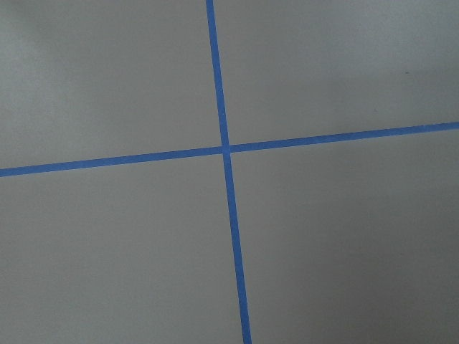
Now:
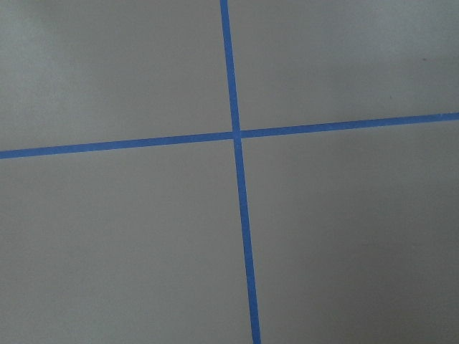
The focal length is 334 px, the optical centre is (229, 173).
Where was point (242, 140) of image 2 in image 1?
[231, 154]
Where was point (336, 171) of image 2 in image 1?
[323, 183]
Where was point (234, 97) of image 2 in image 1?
[223, 113]
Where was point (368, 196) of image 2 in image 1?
[355, 206]
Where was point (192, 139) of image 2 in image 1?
[182, 154]
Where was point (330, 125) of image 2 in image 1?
[316, 138]
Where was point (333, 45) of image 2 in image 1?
[318, 60]
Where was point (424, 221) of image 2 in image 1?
[410, 230]
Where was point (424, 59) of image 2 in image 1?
[407, 72]
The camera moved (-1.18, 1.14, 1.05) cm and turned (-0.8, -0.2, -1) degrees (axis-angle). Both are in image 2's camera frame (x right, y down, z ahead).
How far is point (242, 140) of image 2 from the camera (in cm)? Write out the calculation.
Match in image 1: (231, 154)
Lens distortion: small
With the camera's turn undone = (231, 154) rotated by (0.8, 0.2, 1) degrees = (233, 149)
Shift in x = 233 - 242 = -9 px, too small to triangulate
Depth by eye: about 42.0 cm
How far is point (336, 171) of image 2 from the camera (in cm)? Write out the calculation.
Match in image 1: (323, 183)
Lens distortion: small
With the camera's turn undone = (323, 183) rotated by (0.8, 0.2, 1) degrees = (324, 180)
Shift in x = 324 - 336 = -12 px
Pixels from centre = 324 - 229 = 95 px
Depth = (focal length * move right - pixels from centre * move ahead) / shift = (334 * (-1.18) - 95 * 1.05) / (-12) = (-394.12 - 99.75) / (-12) = -493.87 / (-12) = 41.2 cm
